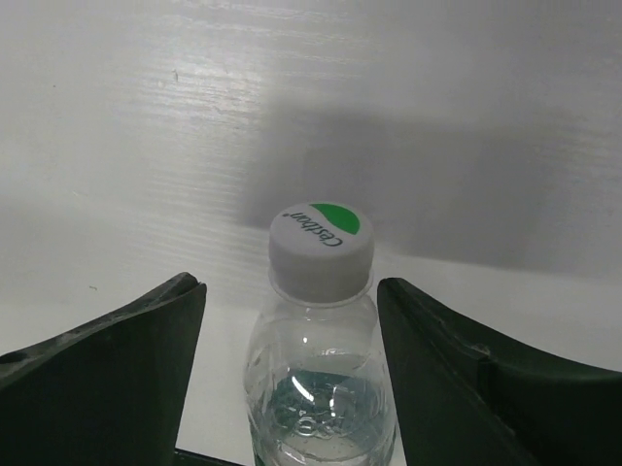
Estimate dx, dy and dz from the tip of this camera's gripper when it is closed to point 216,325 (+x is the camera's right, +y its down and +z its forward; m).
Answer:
(-0.040, 0.029, 0.061)

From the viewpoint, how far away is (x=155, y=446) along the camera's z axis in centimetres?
10.5

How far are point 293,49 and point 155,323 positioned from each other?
0.09 meters

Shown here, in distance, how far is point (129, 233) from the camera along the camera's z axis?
0.18 metres

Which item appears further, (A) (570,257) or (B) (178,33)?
(A) (570,257)

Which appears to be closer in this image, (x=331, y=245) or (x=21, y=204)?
(x=331, y=245)

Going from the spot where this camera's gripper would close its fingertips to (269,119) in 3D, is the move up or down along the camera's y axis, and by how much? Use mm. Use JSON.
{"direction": "up", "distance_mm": 57}

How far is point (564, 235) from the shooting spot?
15.2 centimetres

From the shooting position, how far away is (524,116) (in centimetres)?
13.1

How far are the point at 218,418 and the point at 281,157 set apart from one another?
0.18 m

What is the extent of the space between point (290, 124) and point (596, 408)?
0.12 meters

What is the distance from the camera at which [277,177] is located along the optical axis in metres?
0.16

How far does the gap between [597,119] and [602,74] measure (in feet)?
0.04

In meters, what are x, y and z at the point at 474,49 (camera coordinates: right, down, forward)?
(0.048, -0.054, 0.123)

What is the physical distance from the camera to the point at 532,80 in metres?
0.12

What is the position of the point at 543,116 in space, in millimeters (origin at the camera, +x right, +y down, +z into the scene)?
(71, -36, 130)

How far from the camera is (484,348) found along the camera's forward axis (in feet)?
0.28

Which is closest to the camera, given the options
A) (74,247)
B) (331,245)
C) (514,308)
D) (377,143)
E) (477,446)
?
(477,446)

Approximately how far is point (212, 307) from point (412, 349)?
0.381 feet

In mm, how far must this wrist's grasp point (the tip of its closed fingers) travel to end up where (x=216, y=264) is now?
51

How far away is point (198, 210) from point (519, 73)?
0.12 m

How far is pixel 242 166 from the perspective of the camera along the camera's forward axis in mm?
156

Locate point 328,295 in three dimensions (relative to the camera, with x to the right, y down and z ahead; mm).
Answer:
(5, 18, 121)

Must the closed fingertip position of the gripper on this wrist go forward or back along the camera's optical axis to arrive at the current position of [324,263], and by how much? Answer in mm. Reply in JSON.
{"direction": "back", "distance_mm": 32}

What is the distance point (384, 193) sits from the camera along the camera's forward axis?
154mm

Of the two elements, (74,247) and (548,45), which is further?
(74,247)

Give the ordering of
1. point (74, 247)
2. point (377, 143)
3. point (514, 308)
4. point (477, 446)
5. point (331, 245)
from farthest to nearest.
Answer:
1. point (74, 247)
2. point (514, 308)
3. point (377, 143)
4. point (331, 245)
5. point (477, 446)
